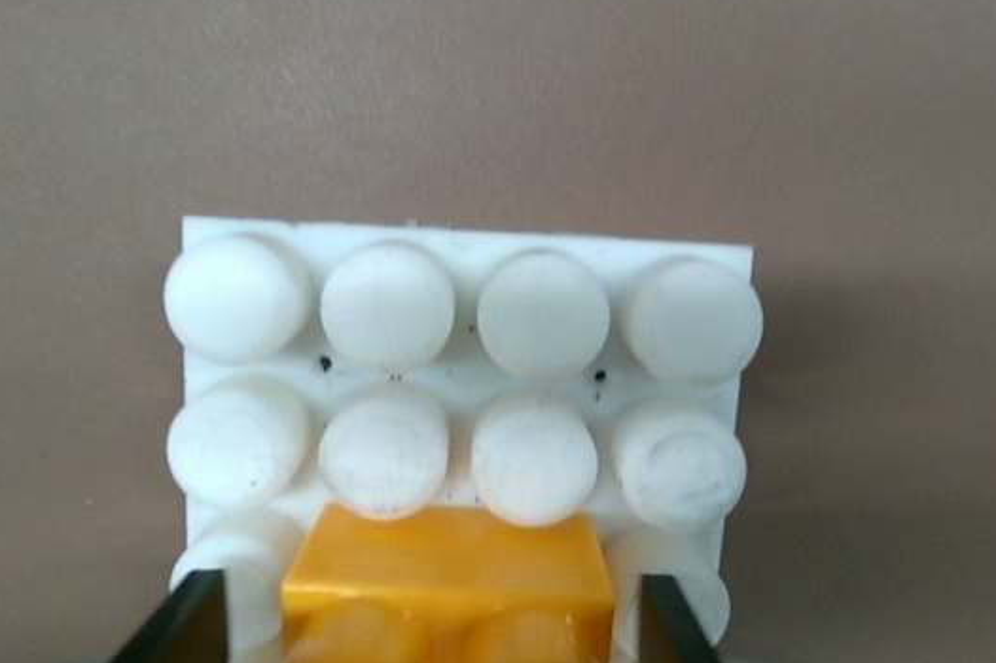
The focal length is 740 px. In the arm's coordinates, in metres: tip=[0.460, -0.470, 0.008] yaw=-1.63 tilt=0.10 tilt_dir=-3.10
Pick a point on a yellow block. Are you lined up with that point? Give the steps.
Yellow block: pixel (451, 620)
Spot straight below the gripper: (435, 592)
Offset right in the image ≈ 0.004 m
Offset up in the image ≈ 0.009 m, after correcting for the viewing angle (in raw pixels, the point is below the landing spot)
Image right, in the arm's axes = (cos(yaw), sin(yaw)) = (cos(-1.63), sin(-1.63)) = (-0.059, -0.998)
Image up, in the arm's axes = (-sin(yaw), cos(yaw)) = (0.998, -0.059)
Move = offset right × image right + offset up × image up = 0.004 × (-0.059, -0.998) + 0.009 × (0.998, -0.059) = (0.009, -0.005) m
Target = tip + move = (0.460, -0.470) + (0.009, -0.005) = (0.469, -0.475) m
Distance to move = √(0.009² + (-0.005)²) = 0.010 m
Lined up (within 0.02 m)? 0.010 < 0.02, so yes
